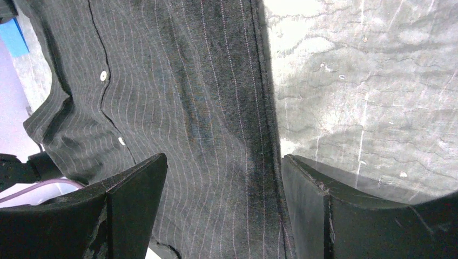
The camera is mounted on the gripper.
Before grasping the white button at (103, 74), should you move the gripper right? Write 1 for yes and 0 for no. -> 0
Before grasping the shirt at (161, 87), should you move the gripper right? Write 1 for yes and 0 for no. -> 0
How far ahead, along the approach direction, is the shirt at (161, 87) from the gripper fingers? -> 81 mm
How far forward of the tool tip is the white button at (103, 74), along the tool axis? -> 138 mm
